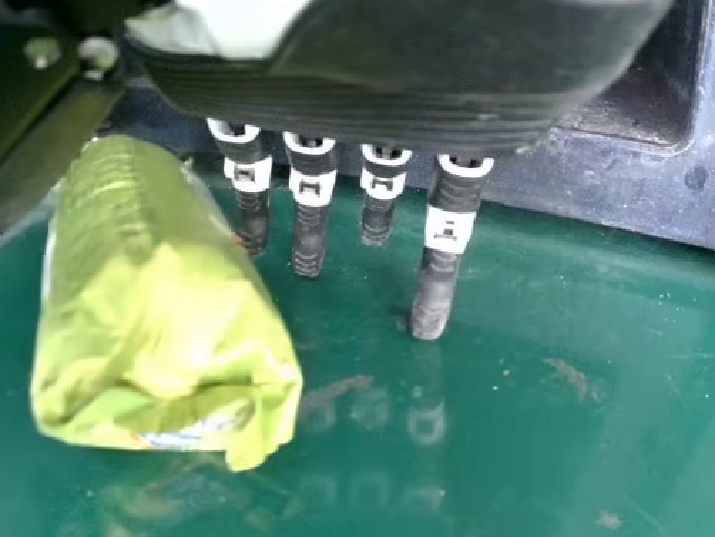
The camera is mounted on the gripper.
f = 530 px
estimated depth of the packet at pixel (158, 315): 10.1 centimeters
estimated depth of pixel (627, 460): 12.3 centimeters
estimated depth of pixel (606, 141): 18.9 centimeters
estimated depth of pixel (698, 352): 15.1 centimeters
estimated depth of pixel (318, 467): 12.6 centimeters
